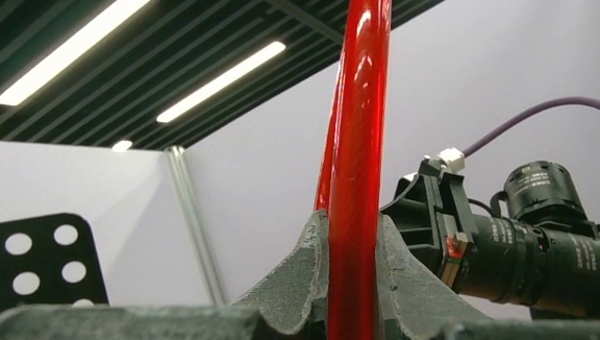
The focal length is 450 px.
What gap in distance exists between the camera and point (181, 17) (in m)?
2.573

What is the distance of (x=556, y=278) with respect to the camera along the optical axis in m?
0.272

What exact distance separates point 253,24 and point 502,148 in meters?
2.265

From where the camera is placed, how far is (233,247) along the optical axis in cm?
107.8

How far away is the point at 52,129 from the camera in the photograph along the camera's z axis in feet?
10.694

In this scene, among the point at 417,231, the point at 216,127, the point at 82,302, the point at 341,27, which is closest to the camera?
the point at 417,231

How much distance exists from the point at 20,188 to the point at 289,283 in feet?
2.922

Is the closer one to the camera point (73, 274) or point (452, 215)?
point (452, 215)

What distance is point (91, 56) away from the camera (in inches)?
103.60

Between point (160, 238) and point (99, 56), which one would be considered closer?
point (160, 238)

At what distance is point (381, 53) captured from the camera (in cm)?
11.6

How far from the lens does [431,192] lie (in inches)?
12.14

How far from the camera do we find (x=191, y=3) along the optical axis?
8.045 ft

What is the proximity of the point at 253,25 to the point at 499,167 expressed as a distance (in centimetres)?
227.2

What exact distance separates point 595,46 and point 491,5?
196 millimetres

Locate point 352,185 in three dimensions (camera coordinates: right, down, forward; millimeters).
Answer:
(13, 4, 109)

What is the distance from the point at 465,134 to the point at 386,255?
761mm

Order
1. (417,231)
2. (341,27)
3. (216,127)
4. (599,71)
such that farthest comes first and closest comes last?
(216,127) > (341,27) > (599,71) > (417,231)

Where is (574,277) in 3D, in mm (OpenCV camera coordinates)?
(178, 71, 271)

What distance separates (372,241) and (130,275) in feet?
3.023

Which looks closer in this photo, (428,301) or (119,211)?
(428,301)

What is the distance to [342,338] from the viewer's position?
10.3cm

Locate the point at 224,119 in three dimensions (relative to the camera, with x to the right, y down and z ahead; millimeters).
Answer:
(-618, -425, 3917)
